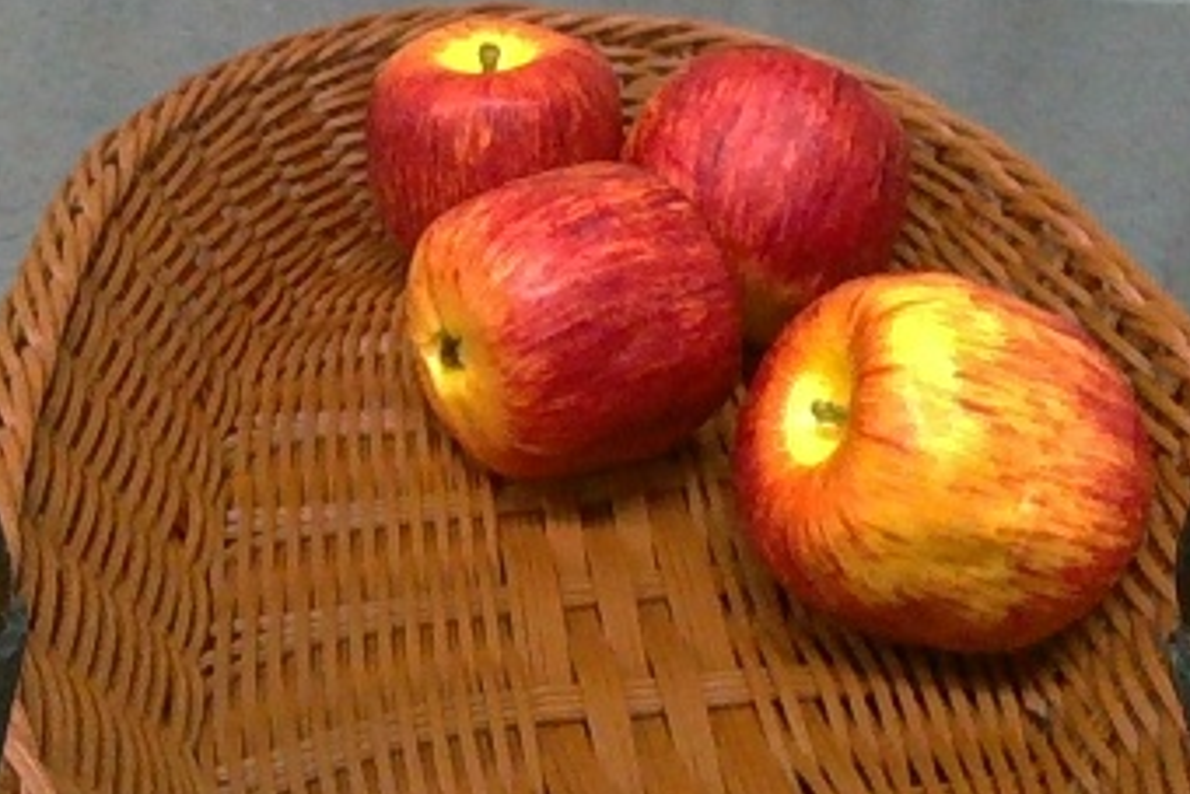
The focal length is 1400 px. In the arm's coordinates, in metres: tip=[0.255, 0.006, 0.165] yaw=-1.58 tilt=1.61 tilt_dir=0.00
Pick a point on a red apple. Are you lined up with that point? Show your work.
Red apple: at (939, 445)
Going straight down, the gripper lands: below the picture
Offset right in the picture ≈ 0.077 m
Offset up in the picture ≈ 0.111 m
Picture right, in the arm's axes = (cos(yaw), sin(yaw)) = (cos(-1.58), sin(-1.58)) = (-0.009, -1.000)
Picture up, in the arm's axes = (-sin(yaw), cos(yaw)) = (1.000, -0.009)
Move = offset right × picture right + offset up × picture up = 0.077 × (-0.009, -1.000) + 0.111 × (1.000, -0.009) = (0.110, -0.078) m
Target = tip + move = (0.255, 0.006) + (0.110, -0.078) = (0.365, -0.072) m
Distance to move = √(0.110² + (-0.078)²) = 0.135 m
Lined up (within 0.02 m)? 0.135 ≥ 0.02, so no
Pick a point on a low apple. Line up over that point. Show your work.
Low apple: at (488, 99)
Going straight down, the gripper lands: below the picture
Offset right in the picture ≈ 0.003 m
Offset up in the picture ≈ 0.233 m
Picture right, in the arm's axes = (cos(yaw), sin(yaw)) = (cos(-1.58), sin(-1.58)) = (-0.009, -1.000)
Picture up, in the arm's axes = (-sin(yaw), cos(yaw)) = (1.000, -0.009)
Move = offset right × picture right + offset up × picture up = 0.003 × (-0.009, -1.000) + 0.233 × (1.000, -0.009) = (0.233, -0.005) m
Target = tip + move = (0.255, 0.006) + (0.233, -0.005) = (0.488, 0.001) m
Distance to move = √(0.233² + (-0.005)²) = 0.233 m
Already lined up (within 0.02 m)? 0.233 ≥ 0.02, so no
